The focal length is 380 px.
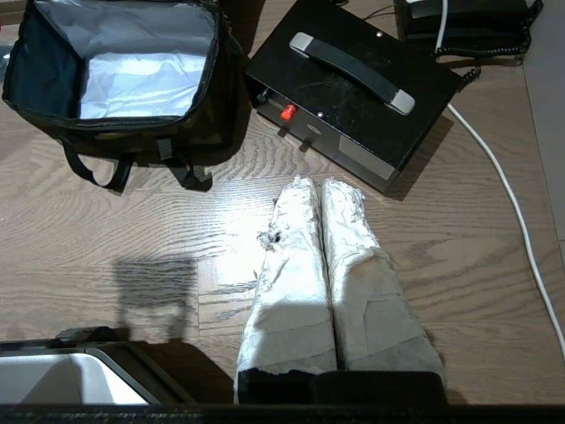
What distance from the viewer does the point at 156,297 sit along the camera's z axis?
2.090ft

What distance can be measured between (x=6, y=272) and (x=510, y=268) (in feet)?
2.788

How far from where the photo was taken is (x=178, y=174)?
0.661 m

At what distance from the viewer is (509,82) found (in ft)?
2.158

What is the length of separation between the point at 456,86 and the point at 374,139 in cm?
14.0

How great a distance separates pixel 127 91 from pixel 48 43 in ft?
0.455

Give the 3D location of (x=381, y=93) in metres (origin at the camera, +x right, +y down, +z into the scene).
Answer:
(0.135, -0.162, 0.518)

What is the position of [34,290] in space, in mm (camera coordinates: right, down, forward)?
(-428, 134, 650)

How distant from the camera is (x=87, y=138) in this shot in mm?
566

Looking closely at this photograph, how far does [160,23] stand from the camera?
627mm

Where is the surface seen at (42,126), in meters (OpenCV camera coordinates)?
(-0.348, -0.123, 0.547)

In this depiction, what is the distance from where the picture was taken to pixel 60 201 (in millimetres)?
678

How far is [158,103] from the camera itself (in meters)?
0.699

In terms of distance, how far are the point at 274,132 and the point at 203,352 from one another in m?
0.394

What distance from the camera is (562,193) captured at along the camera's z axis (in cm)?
58.6

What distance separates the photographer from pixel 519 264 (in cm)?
60.1

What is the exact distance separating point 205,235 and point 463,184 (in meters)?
0.443

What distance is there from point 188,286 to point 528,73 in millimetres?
690
